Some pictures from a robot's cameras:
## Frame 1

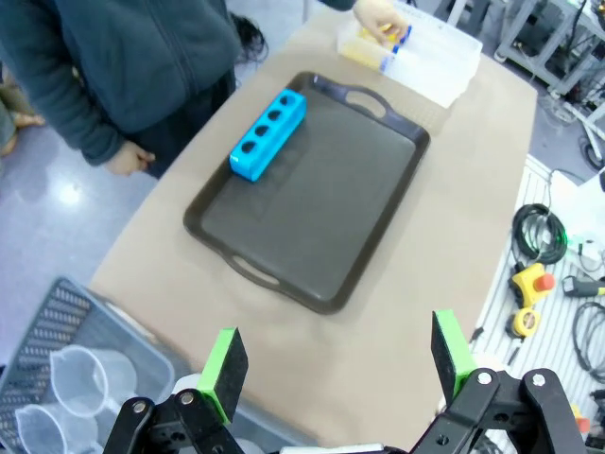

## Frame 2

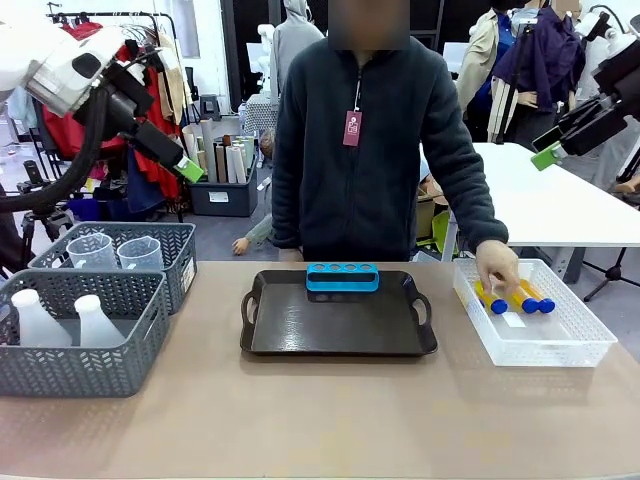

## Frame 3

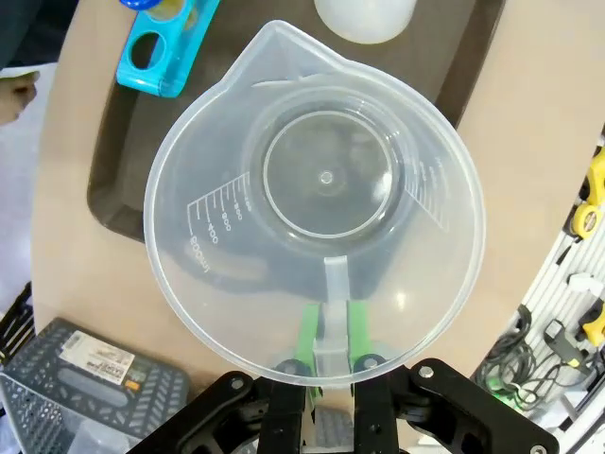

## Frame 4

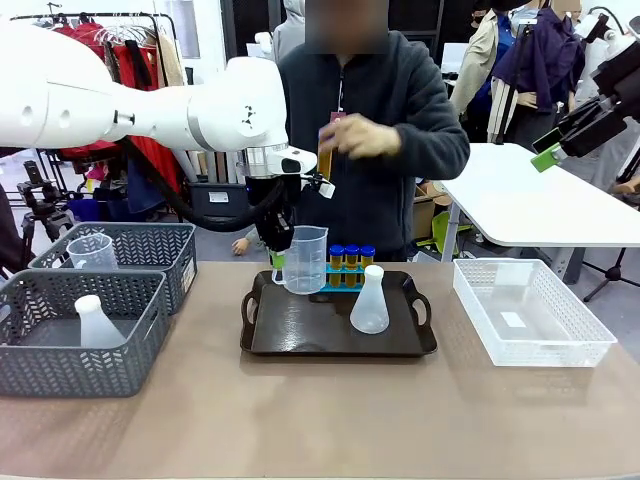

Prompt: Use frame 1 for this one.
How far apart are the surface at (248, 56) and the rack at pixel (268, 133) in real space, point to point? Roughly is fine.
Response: around 1555 millimetres

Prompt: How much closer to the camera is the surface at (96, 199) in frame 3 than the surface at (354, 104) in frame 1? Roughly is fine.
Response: 358 millimetres

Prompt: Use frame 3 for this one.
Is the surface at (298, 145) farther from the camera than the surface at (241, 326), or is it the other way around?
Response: the surface at (298, 145)

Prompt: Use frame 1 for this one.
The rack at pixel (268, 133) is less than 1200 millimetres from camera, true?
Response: yes

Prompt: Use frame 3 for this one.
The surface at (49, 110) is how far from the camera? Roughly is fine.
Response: around 262 millimetres

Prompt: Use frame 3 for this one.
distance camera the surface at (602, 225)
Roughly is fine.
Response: around 507 millimetres

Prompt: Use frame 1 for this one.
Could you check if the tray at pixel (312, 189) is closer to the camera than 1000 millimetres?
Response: yes

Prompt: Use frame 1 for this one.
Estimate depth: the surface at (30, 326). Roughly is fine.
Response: around 351 millimetres

